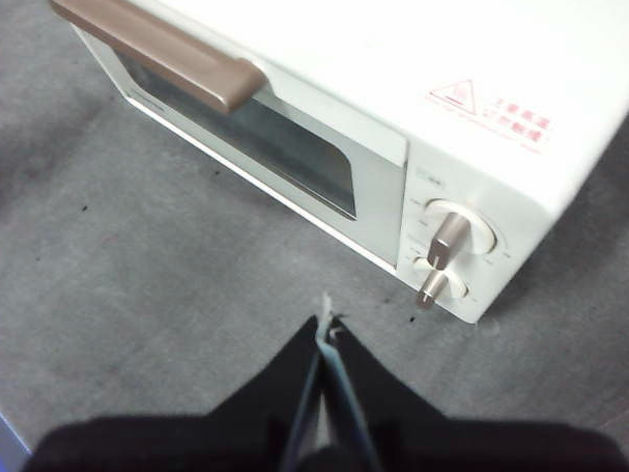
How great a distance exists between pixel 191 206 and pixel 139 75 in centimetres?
11.2

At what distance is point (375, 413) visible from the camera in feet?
0.26

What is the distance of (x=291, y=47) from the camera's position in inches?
8.14

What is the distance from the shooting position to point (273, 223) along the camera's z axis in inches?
15.65

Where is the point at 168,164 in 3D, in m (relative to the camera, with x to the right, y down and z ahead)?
(-0.133, -0.065, 0.431)

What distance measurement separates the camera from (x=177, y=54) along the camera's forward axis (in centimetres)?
22.6

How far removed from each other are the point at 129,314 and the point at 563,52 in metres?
0.34

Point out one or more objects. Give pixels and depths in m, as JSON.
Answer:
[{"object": "brown handle", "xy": [156, 51], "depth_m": 0.227}]

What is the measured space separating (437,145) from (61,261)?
0.35 m

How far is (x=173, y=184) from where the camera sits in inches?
16.61

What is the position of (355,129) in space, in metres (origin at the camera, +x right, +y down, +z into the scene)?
(0.019, -0.048, 0.209)

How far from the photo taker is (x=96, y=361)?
0.36 metres

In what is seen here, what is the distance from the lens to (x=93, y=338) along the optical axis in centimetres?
37.2

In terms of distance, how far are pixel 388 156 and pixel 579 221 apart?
0.24m

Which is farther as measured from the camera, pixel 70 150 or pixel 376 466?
pixel 70 150

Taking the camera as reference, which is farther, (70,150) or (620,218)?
(70,150)

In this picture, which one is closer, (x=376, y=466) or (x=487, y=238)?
(x=376, y=466)

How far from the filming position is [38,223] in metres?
0.42
